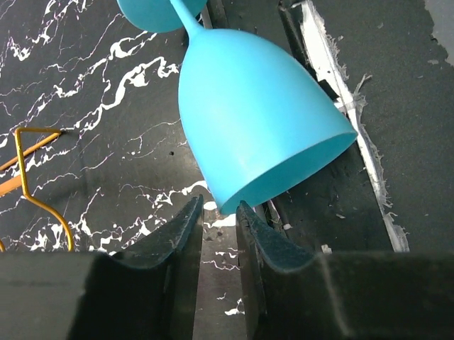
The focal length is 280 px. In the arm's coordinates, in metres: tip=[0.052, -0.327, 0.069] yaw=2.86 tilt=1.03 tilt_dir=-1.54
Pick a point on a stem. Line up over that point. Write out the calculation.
Stem: pixel (193, 27)
Going straight down, the gripper lands at: (255, 204)
Error right in the image ≈ -0.017 m
Error up in the image ≈ 0.106 m
Image right, in the arm's axes = (cos(yaw), sin(yaw)) = (cos(2.86), sin(2.86)) = (-0.961, 0.278)
Image up, in the arm's axes = (-sin(yaw), cos(yaw)) = (-0.278, -0.961)
Move = error right * image right + error up * image up = -0.017 * (-0.961, 0.278) + 0.106 * (-0.278, -0.961) = (-0.013, -0.107) m
Target = tip + move = (0.052, -0.327) + (-0.013, -0.107) = (0.039, -0.434) m
Length of the move = sqrt((-0.013)^2 + (-0.107)^2) = 0.108 m
Already lined up (within 0.02 m)? 0.108 >= 0.02, so no
